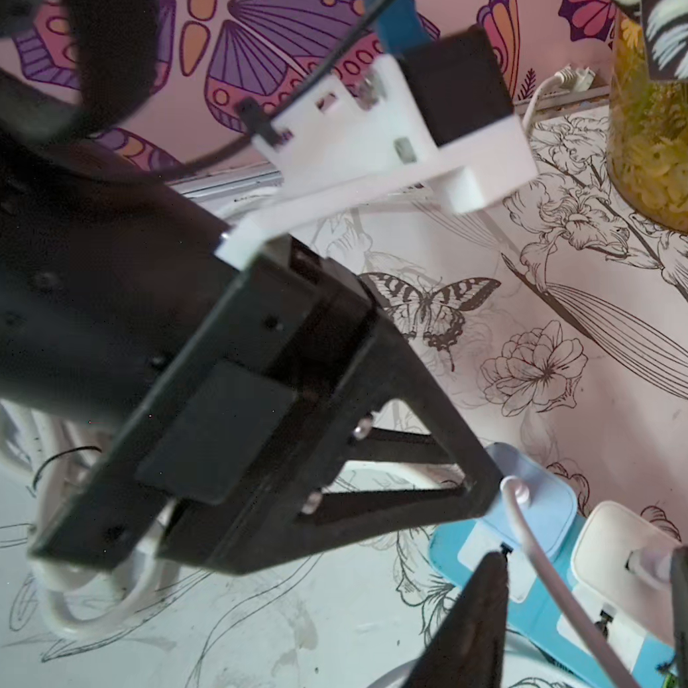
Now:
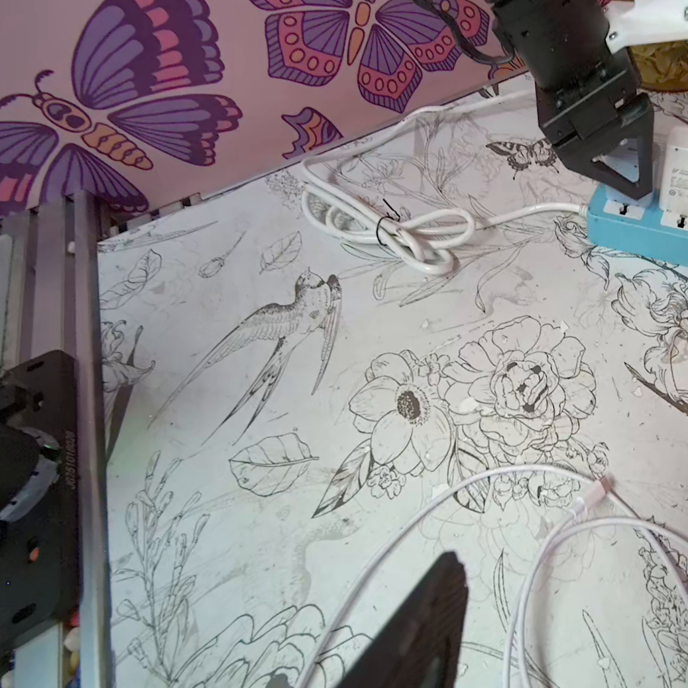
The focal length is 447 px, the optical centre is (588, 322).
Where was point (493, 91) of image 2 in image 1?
hidden
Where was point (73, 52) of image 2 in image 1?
out of view
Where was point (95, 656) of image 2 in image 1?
out of view
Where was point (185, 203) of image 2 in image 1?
out of view
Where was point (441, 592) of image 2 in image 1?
on the gripper
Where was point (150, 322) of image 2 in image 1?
out of view
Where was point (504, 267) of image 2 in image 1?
[276, 597]
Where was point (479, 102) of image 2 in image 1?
hidden
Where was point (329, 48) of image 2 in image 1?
hidden
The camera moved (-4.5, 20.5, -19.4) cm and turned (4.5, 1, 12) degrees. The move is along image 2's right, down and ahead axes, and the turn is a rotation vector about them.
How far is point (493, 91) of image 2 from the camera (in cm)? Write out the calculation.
Same point in image 1: hidden, so can't triangulate
Estimated depth ≈ 54.0 cm
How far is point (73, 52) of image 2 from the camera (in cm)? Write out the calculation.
Same point in image 1: out of view, so can't triangulate
Estimated depth ≈ 39.7 cm
